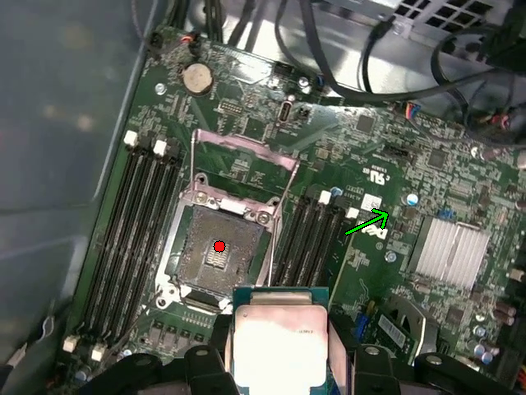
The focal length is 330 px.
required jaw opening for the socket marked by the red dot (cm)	4.8
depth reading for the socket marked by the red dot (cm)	23.3
